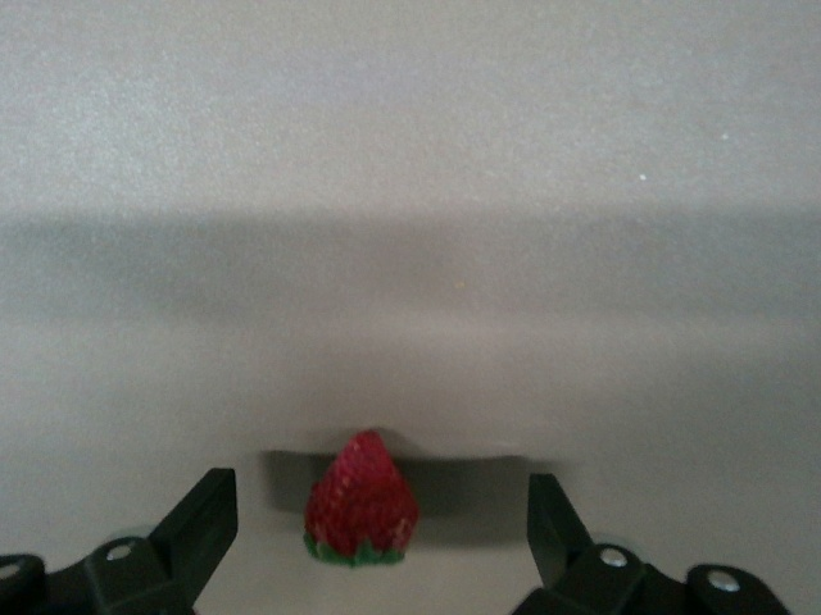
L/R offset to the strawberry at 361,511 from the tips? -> 0.005 metres left, approximately.
